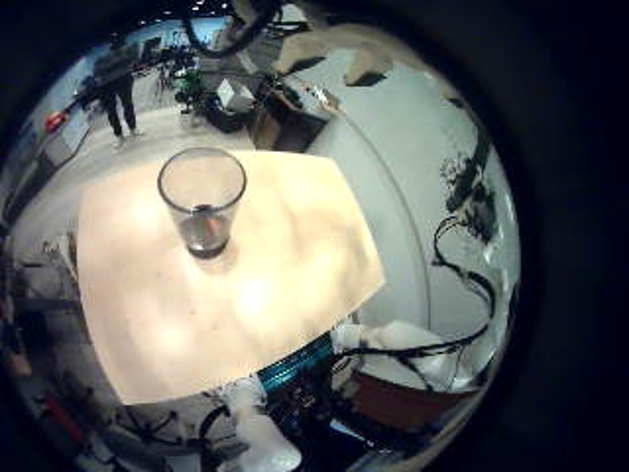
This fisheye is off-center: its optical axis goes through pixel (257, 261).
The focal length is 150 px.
Q: 40 centimeters: is the surface at column 348, row 158 farther than that from the camera?
[a] No
[b] Yes
A: b
Q: Is the camera more than 50 centimeters away from the surface at column 350, row 152?
[a] Yes
[b] No
A: a
Q: The surface at column 122, row 248 and the surface at column 337, row 329: how much farther off is the second one?
[a] 18.4 centimeters
[b] 9.2 centimeters
A: a
Q: The surface at column 354, row 248 from the surface at column 350, row 152, distance?
[a] 186.9 centimeters
[b] 99.5 centimeters
A: b
Q: In terms of depth, which comes first from the camera: the surface at column 284, row 207 or the surface at column 354, row 248?
[a] the surface at column 354, row 248
[b] the surface at column 284, row 207
A: b
Q: What's the z-distance of the surface at column 289, row 392 from the camera?
[a] 68.8 centimeters
[b] 162.0 centimeters
[c] 44.8 centimeters
[d] 105.6 centimeters
A: c
